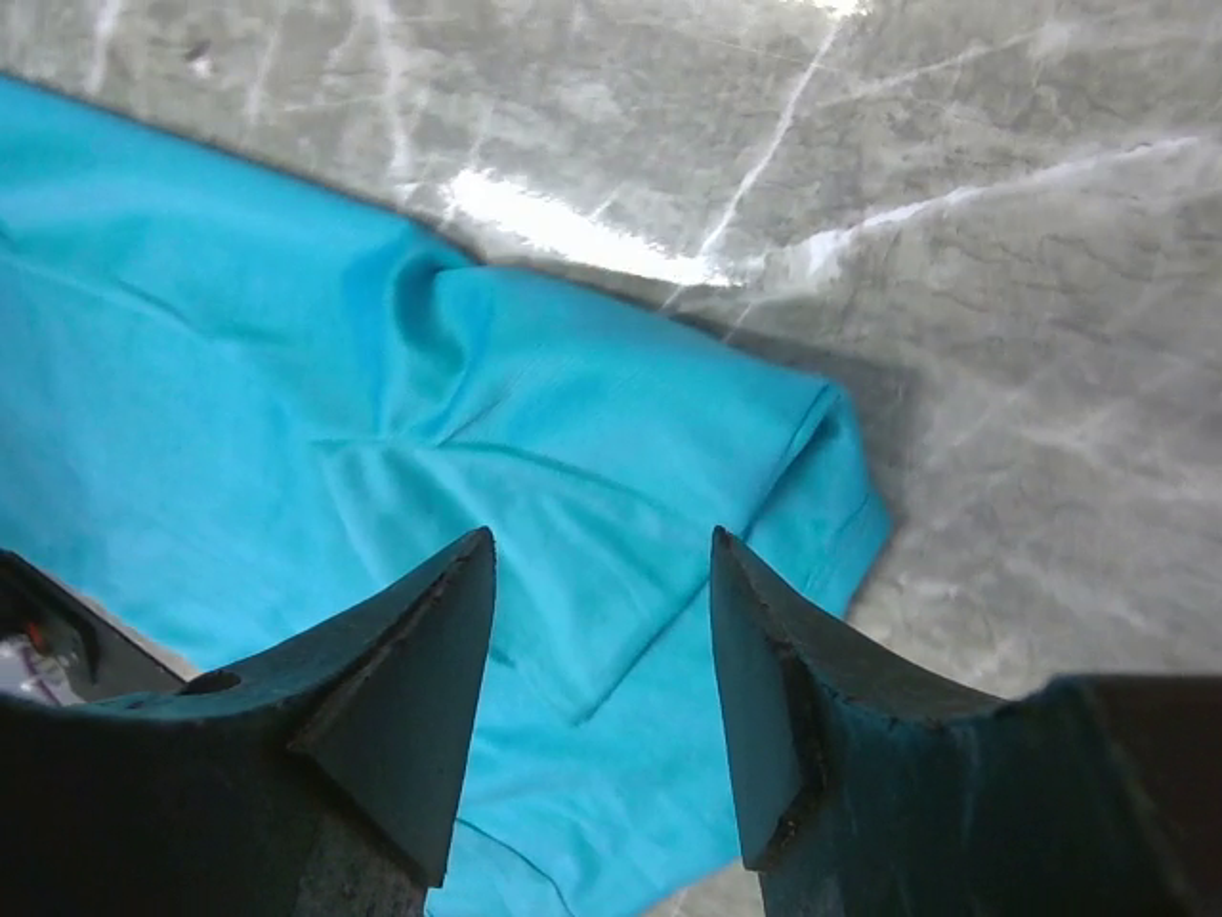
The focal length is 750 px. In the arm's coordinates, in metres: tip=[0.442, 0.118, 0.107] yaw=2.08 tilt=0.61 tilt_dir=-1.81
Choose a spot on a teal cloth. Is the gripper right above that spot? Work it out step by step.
Teal cloth: at (273, 392)
Spot straight below the gripper: (726, 418)
Gap right in the picture ~ -0.195 m
Gap up in the picture ~ -0.031 m, after correcting for the viewing angle (in raw pixels, the point is above the landing spot)
Picture right, in the arm's axes = (cos(yaw), sin(yaw)) = (cos(2.08), sin(2.08)) = (-0.487, 0.873)
Picture up, in the arm's axes = (-sin(yaw), cos(yaw)) = (-0.873, -0.487)
Move = gap right * picture right + gap up * picture up = -0.195 * (-0.487, 0.873) + (-0.031) * (-0.873, -0.487) = (0.122, -0.155) m
New position = tip + move = (0.442, 0.118) + (0.122, -0.155) = (0.564, -0.037) m
Length of the move = sqrt(0.122**2 + (-0.155)**2) = 0.197 m
Lined up (within 0.02 m)? 0.197 >= 0.02, so no
